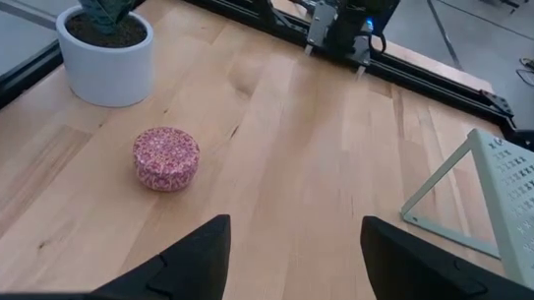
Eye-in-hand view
Input: Find the true width of the pink patterned tin at column 167, row 156. (in centimeters)
Output: Looks like 5.7 centimetres.
Input: How far back from the lens is the potted plant at column 106, row 49, in centimeters?
Output: Its depth is about 31.8 centimetres.
